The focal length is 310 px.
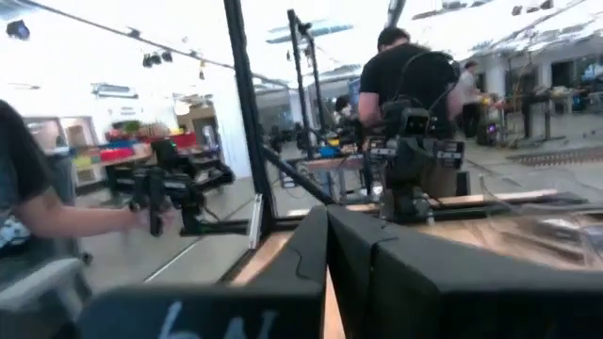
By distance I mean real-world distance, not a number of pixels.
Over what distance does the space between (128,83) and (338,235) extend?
189.93 inches

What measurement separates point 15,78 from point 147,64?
1.488 m

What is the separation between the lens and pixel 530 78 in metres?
4.084

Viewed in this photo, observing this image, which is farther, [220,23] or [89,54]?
[220,23]

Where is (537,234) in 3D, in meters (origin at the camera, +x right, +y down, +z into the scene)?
(0.453, 0.127, 0.577)

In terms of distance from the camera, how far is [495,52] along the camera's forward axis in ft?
13.463

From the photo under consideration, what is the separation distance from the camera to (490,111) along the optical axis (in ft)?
13.699

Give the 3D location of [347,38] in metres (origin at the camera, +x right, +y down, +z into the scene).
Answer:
(0.633, -1.763, 4.140)

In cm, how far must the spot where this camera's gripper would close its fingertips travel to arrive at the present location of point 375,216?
70.9

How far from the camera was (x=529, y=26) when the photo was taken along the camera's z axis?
401.0 cm

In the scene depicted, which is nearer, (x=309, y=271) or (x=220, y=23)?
(x=309, y=271)

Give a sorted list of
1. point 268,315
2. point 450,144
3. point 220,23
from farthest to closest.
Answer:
point 220,23 → point 450,144 → point 268,315

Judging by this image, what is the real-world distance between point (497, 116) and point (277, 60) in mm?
3142

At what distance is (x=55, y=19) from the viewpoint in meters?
3.418

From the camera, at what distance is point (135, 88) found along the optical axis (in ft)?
13.836

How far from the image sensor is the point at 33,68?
10.844 feet

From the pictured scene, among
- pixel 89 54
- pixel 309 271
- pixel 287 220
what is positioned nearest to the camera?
pixel 309 271

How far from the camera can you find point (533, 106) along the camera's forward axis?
4.100 metres

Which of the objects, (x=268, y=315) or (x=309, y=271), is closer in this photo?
(x=268, y=315)

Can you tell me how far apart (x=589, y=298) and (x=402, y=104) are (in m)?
0.654

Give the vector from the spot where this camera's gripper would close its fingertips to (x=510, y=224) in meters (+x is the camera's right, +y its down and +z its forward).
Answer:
(0.431, 0.102, 0.528)

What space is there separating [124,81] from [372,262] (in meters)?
4.827

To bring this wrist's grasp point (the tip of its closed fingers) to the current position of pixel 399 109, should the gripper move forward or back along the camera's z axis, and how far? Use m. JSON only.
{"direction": "forward", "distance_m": 0.535}

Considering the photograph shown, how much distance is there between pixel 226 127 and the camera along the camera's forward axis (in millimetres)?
4505

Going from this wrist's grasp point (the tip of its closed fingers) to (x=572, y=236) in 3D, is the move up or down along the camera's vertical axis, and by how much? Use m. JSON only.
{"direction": "down", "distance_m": 0.108}

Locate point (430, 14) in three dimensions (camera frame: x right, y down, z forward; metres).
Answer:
(1.762, -2.083, 4.115)

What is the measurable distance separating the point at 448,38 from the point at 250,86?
4310 millimetres
